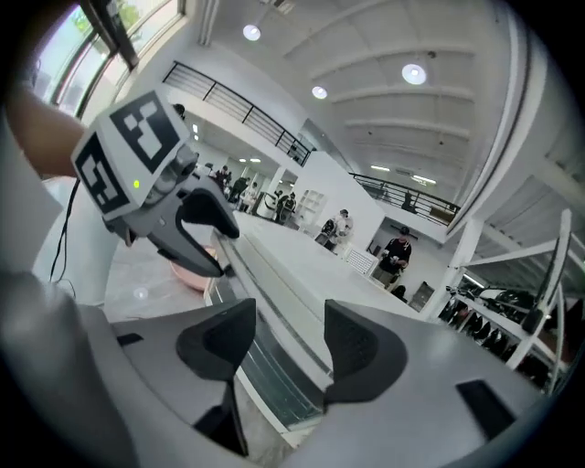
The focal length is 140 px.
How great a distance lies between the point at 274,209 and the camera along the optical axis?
185.73 inches

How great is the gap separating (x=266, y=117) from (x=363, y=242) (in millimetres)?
5110

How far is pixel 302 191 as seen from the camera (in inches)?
193.40

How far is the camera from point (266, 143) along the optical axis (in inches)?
172.62

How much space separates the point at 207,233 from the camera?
27.18 inches

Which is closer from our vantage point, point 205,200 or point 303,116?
point 205,200

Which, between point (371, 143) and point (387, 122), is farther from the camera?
point (371, 143)

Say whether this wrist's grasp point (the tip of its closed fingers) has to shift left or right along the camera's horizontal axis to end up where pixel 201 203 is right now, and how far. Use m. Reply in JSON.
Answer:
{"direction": "left", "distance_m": 0.108}

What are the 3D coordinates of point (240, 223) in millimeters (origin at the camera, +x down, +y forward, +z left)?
(-15, 235, 89)

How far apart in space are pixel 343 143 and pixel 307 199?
3.52 metres

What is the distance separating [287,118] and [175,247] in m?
6.04

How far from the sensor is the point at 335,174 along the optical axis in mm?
4223

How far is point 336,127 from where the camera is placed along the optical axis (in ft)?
16.24

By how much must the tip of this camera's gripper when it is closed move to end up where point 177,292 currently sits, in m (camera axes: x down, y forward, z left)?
(0.109, 0.186, 0.298)

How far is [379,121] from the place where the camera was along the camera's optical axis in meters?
3.63

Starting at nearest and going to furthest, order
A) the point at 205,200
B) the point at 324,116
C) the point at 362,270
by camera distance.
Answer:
the point at 205,200, the point at 362,270, the point at 324,116

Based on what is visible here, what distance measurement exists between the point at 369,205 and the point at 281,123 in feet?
13.85

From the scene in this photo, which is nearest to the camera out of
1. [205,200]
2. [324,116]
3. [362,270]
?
[205,200]

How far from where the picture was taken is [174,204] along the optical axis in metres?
0.11

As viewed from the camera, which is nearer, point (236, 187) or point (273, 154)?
point (236, 187)

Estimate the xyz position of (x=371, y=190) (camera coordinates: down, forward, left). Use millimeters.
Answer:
(-1581, 4729, -3069)

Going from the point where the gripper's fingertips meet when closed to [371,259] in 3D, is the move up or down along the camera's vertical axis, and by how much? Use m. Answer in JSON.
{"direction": "down", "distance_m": 0.256}

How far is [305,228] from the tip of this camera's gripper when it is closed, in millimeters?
4346

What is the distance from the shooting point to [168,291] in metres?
0.28

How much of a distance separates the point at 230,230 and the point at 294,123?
20.046 ft

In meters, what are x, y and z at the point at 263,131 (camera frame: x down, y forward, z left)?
(-3.545, 4.177, 0.967)

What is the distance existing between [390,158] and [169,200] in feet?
23.19
